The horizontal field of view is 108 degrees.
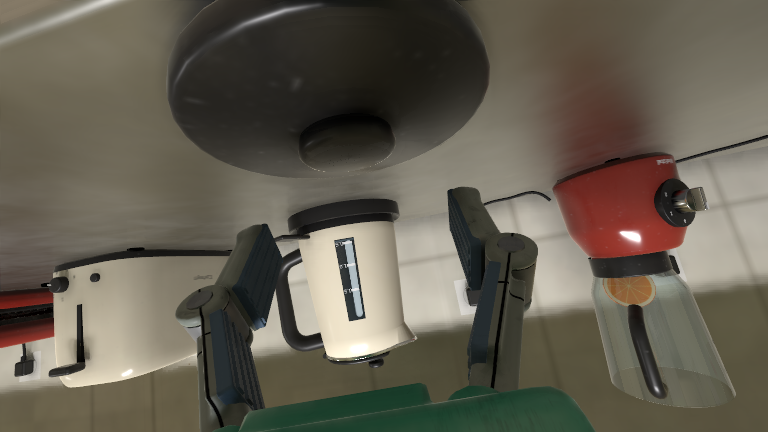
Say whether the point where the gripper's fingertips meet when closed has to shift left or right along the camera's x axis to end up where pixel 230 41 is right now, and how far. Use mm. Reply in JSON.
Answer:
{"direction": "left", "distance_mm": 35}

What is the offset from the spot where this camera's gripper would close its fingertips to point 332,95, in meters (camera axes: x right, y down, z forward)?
(-0.011, -0.057, -0.014)

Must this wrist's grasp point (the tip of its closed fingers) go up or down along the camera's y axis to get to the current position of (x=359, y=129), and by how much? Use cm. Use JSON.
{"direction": "up", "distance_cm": 4.7}

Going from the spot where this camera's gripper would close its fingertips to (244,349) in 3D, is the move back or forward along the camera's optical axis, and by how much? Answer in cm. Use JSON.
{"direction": "back", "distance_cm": 4.1}

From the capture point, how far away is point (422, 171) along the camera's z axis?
32.0 centimetres

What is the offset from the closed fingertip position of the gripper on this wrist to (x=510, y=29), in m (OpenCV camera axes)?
(0.069, -0.095, 0.004)

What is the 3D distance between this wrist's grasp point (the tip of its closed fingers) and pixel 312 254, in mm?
289

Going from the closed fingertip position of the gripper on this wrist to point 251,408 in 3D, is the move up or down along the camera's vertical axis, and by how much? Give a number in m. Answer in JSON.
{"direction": "down", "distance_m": 0.038}

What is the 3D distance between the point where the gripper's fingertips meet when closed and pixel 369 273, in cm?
27.0

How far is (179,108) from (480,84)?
0.12 meters

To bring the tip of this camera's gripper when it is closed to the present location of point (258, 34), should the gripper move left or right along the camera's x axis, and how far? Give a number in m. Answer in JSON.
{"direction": "left", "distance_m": 0.026}

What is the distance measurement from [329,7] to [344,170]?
0.298ft

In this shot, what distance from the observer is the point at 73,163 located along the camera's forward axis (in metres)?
0.17

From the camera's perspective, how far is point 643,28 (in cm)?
14.6

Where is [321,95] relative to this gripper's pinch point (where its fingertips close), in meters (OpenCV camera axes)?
(-0.015, -0.057, -0.015)

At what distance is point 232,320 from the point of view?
3.60 inches

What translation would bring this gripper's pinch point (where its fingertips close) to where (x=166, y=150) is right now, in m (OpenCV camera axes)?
(-0.128, -0.051, 0.052)

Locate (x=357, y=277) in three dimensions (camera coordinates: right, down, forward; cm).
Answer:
(-3.6, 8.3, 38.0)

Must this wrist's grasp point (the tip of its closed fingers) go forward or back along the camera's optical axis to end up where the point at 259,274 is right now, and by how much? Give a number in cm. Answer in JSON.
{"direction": "back", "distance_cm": 1.8}

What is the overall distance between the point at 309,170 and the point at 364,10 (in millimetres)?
121
